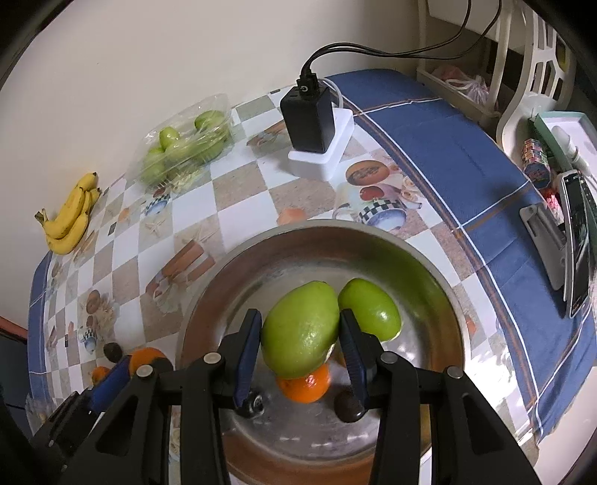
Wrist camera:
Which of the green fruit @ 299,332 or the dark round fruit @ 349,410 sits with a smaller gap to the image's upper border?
the green fruit
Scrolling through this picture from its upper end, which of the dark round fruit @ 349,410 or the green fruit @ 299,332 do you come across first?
the green fruit
